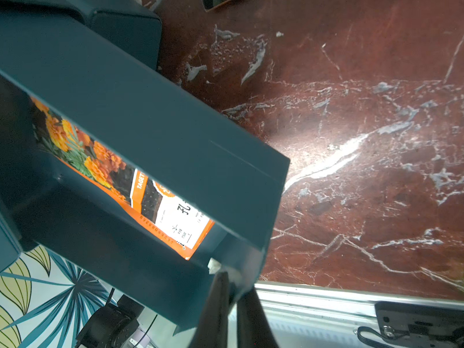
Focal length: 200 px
| the seed bag near (126, 180) lateral displacement from the gripper axis (inches; positive means right) | -3.5 |
| wrist cam up-down from the tool axis to the seed bag near (126, 180) (inches; use signs: + is up) | +0.3 |
